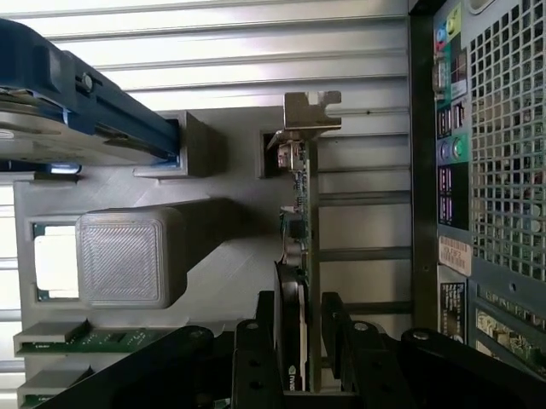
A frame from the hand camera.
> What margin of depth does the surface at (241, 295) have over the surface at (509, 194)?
Approx. 9.4 centimetres
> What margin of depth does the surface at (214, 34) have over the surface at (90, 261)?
Approx. 14.2 centimetres
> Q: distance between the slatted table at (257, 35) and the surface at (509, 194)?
Approx. 18.5 centimetres
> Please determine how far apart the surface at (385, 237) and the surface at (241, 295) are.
Approx. 11.0 centimetres
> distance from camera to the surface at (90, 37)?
Approx. 24.0 centimetres
